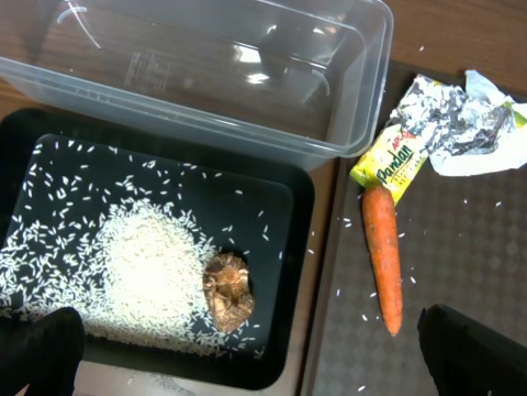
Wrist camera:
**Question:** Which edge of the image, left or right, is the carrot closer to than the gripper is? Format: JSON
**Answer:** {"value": "right"}

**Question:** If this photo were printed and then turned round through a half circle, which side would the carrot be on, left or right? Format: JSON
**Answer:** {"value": "left"}

